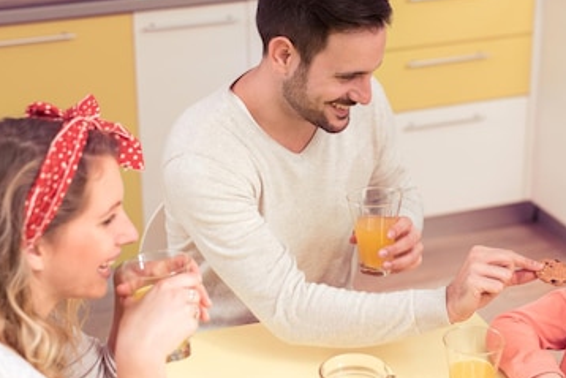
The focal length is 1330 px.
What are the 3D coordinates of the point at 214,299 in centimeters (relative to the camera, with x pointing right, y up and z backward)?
(-11, -18, -220)

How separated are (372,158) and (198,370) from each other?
22.9 inches

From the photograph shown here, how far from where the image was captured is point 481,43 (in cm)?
367

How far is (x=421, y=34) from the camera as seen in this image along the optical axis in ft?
11.7

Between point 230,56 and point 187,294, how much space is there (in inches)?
74.0

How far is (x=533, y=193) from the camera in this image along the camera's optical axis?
3.97m

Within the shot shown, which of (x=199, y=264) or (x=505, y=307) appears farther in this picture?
(x=505, y=307)

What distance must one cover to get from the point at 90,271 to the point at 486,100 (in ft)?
7.86

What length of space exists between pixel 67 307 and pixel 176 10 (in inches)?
68.8

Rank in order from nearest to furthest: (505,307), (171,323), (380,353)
(171,323) < (380,353) < (505,307)

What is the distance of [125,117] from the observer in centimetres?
335

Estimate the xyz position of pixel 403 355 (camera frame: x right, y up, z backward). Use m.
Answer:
(0.17, -0.24, -1.88)

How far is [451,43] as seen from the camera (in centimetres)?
362

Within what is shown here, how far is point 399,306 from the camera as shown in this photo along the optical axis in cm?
184

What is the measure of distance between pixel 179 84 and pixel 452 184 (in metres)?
0.92

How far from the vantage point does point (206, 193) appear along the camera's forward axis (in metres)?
1.98

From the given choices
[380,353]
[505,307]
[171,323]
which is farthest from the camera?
[505,307]

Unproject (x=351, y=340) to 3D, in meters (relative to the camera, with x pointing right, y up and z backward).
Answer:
(0.10, -0.21, -1.86)

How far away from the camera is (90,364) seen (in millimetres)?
1776

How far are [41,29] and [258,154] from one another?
4.16 ft

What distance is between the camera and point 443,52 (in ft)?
11.9

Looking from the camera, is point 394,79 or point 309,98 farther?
point 394,79
